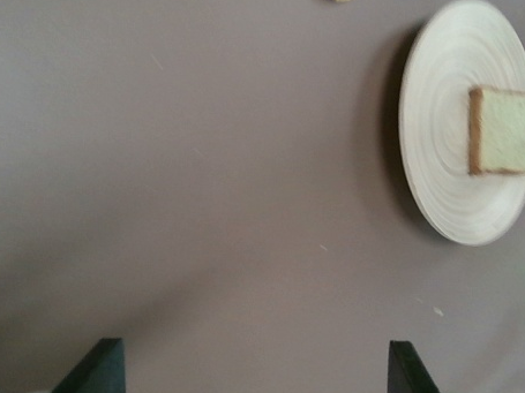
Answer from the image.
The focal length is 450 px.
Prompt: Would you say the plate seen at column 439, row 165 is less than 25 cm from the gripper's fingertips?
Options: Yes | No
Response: No

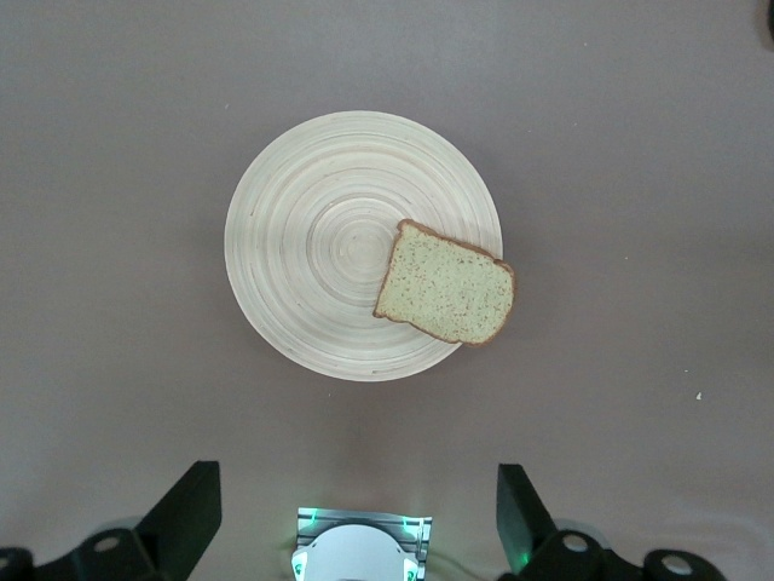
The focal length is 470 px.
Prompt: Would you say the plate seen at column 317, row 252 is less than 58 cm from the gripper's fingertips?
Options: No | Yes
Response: Yes

